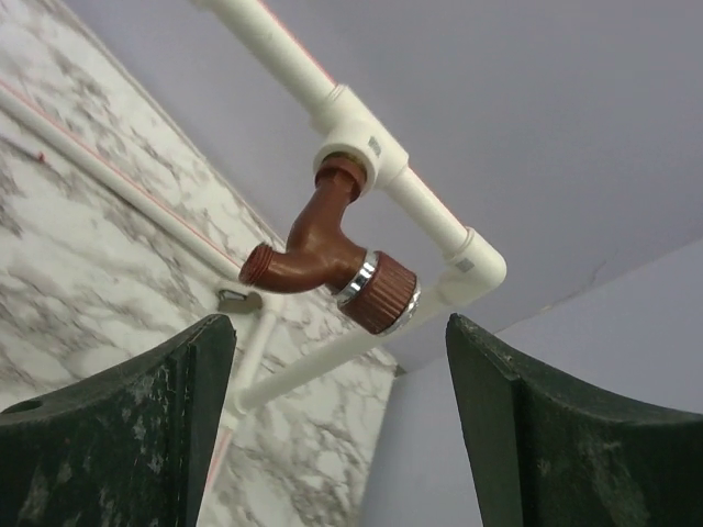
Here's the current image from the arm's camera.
Q1. Gripper pointing at the dark reddish-brown faucet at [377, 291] with under 2.4 cm of offset from its axis? Answer yes or no.
A1. no

Q2. Determine how far the end effector tips are from the white pipe at [247, 19]. [centimeters] Digits only.
A2. 18.1

Q3. how far forward must the claw go to be level with the dark reddish-brown faucet
[centimeters] Digits only.
A3. 4.0

